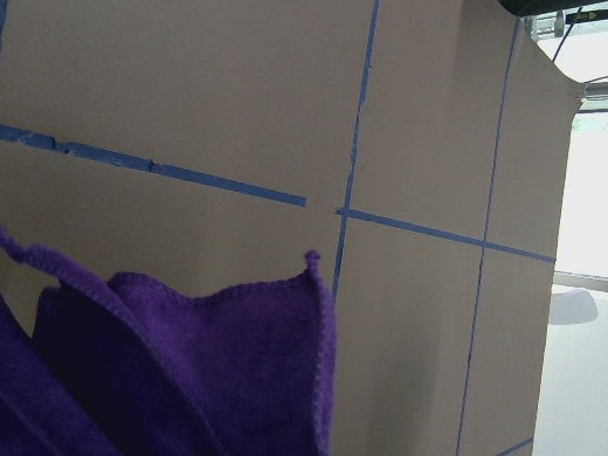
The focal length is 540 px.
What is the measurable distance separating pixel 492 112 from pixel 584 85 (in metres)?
0.544

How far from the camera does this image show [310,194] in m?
0.590

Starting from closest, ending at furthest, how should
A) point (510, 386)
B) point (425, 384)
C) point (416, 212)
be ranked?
point (416, 212), point (425, 384), point (510, 386)

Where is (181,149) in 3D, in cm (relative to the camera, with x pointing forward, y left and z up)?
(45.9, 10.4, 6.7)

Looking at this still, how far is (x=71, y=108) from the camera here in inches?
15.13

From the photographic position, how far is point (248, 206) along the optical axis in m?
0.522

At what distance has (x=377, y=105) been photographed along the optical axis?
66.9 cm

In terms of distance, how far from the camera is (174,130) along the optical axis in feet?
1.482

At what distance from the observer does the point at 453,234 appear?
0.856 metres

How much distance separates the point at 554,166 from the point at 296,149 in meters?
0.850

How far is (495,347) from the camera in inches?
40.31

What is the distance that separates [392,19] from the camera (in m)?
0.679

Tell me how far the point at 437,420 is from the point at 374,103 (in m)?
0.515

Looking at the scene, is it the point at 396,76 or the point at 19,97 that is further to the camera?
the point at 396,76

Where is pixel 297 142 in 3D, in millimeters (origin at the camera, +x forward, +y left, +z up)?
(566, 7, 90)

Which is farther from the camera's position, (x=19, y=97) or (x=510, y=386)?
(x=510, y=386)

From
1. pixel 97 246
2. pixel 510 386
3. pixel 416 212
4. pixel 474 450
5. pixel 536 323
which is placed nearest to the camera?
pixel 97 246

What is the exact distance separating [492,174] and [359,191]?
1.311 ft

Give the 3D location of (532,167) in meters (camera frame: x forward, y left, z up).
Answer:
(1.097, -0.458, 0.121)

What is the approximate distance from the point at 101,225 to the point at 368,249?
36.1 cm

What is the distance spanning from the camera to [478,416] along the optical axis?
99.0 centimetres

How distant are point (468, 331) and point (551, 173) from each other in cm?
46.9

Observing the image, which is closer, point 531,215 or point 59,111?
point 59,111
